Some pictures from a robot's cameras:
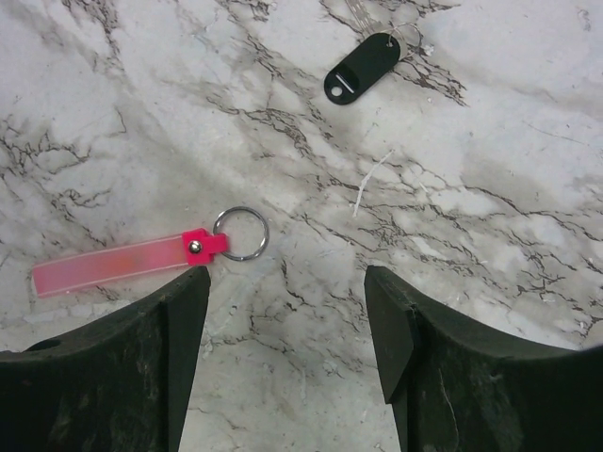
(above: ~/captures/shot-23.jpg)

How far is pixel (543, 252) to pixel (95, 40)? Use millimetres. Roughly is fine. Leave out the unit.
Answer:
281
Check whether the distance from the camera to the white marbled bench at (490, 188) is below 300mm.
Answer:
Yes
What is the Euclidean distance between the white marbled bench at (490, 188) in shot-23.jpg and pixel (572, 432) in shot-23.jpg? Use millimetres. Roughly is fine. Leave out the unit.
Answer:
179
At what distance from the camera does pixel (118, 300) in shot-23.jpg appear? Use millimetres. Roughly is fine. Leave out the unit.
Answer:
207
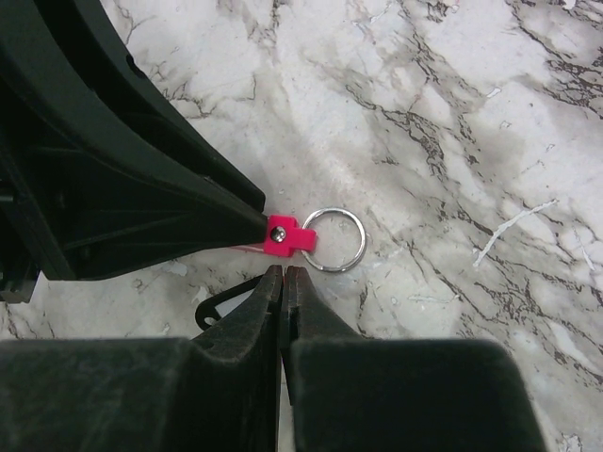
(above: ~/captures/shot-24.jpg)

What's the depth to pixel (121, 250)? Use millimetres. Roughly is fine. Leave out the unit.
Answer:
150
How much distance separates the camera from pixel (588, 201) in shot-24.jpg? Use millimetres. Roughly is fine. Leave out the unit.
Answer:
148
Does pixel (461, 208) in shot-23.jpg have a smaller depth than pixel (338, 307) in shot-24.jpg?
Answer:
No
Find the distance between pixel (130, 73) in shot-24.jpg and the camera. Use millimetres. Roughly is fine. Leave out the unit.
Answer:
127
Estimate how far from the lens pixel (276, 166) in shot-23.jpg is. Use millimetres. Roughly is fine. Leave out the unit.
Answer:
207
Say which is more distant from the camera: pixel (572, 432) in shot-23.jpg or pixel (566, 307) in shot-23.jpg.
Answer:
pixel (566, 307) in shot-23.jpg
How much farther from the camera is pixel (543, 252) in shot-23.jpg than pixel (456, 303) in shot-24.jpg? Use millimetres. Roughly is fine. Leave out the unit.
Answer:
48
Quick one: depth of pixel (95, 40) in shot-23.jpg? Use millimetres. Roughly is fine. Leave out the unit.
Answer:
216
